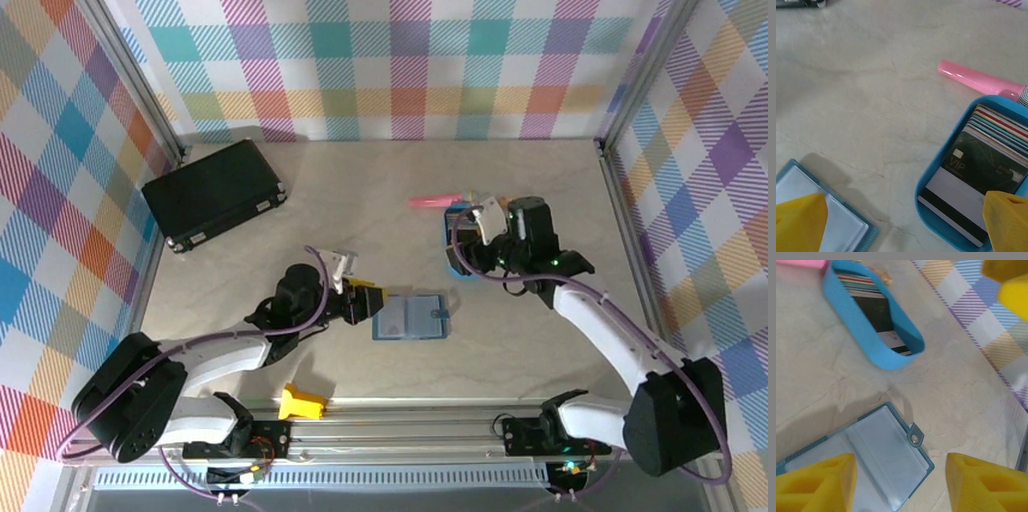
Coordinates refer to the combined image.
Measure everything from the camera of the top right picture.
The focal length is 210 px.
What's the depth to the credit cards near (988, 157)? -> 0.25 m.
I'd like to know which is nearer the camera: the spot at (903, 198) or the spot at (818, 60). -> The spot at (903, 198).
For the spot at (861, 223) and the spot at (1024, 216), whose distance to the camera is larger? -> The spot at (861, 223).
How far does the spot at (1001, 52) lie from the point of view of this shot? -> 0.36 m.
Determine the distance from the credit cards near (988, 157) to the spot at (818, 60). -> 0.34 m.
